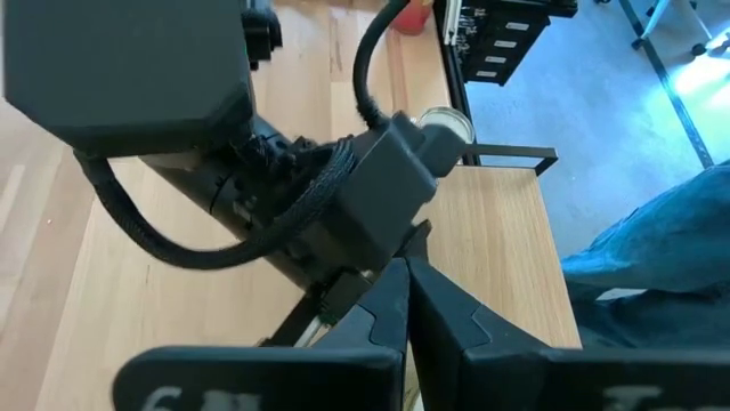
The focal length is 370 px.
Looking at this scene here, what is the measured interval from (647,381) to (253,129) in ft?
0.554

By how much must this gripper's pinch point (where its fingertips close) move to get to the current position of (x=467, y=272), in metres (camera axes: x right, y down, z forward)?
(0.074, 0.034, 0.203)

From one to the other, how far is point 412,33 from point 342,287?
58.9 cm

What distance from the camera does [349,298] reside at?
17.5cm

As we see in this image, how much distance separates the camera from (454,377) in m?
0.063

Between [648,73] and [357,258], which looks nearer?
[357,258]

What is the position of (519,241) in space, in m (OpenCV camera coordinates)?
(0.137, 0.029, 0.334)

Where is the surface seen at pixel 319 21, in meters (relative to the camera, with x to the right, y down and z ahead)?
(-0.082, -0.319, 0.622)

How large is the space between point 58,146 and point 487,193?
20.15 inches

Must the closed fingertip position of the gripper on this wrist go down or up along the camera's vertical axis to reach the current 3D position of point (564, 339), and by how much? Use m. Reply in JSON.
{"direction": "down", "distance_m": 0.087}

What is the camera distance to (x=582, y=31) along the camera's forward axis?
2.293 meters

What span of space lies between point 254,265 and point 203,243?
0.216ft

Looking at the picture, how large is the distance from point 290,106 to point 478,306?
51.2 cm

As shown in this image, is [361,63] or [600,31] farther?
[600,31]

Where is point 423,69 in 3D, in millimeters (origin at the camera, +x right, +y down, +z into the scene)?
(93, -234, 616)

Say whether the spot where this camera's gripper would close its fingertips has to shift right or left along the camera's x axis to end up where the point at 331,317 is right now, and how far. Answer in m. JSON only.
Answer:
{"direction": "left", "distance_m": 0.028}

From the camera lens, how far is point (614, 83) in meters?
2.117

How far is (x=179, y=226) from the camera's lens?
17.19 inches

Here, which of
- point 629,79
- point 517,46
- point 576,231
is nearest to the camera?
point 517,46

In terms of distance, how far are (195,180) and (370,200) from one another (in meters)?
0.094

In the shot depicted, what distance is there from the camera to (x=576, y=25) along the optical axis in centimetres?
230.7

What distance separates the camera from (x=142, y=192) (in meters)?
0.446

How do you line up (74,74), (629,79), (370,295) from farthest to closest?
(629,79) → (74,74) → (370,295)

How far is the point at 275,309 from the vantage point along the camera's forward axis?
0.415 metres

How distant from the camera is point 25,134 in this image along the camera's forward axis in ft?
1.488

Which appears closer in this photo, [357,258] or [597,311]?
[357,258]

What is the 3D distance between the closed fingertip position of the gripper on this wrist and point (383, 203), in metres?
0.035
